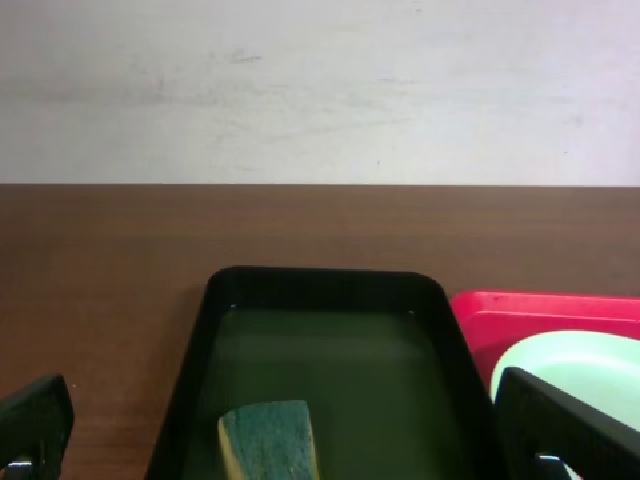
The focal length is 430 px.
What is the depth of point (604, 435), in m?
0.064
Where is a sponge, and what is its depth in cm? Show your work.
Pixel: (268, 440)
Edges: (220, 446), (312, 439)
Size in pixels = sqrt((312 - 220)**2 + (446 - 439)**2) = 92 px
Physical size ~ 5.1 cm
Distance from the camera = focal length * physical size / size in pixels = 430 * 5.1 / 92 = 23.8 cm
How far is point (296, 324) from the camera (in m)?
0.358
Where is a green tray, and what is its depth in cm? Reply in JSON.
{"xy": [318, 279], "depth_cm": 36.8}
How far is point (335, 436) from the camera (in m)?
0.267
